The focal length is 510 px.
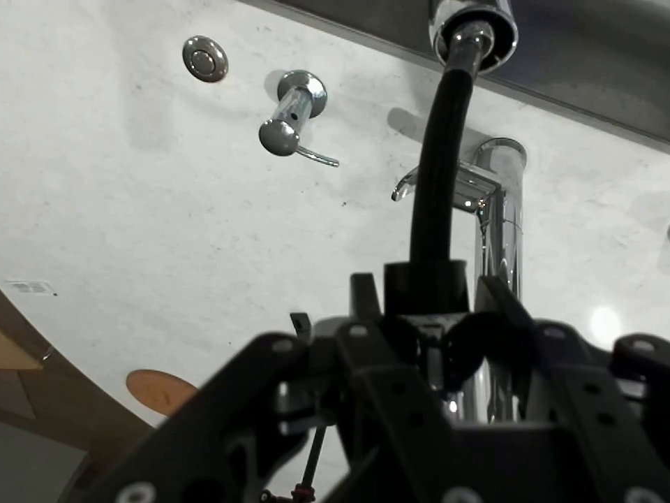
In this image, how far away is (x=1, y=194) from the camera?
74.8cm

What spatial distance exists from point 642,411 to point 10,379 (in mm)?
4437

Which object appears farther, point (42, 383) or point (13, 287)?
point (42, 383)

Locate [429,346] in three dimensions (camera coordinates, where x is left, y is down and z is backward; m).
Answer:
(-0.027, 0.027, -0.147)

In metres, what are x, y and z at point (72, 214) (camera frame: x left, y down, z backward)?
(0.380, -0.054, -0.738)

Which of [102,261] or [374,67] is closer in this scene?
[374,67]

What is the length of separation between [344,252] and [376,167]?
0.468 feet

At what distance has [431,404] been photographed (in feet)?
0.305

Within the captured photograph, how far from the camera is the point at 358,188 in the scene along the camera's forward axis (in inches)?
22.87

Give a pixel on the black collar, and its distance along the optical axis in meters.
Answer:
[428,286], 0.159 meters

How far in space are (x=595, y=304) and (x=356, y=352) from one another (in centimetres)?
58.8

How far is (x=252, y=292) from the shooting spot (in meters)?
0.765

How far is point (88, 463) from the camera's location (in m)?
4.426

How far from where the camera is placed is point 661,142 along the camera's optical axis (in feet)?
1.547

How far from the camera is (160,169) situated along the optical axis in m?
0.633

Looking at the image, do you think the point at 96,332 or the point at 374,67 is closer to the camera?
the point at 374,67

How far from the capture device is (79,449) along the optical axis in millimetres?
4382

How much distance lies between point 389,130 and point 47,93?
40.0 centimetres
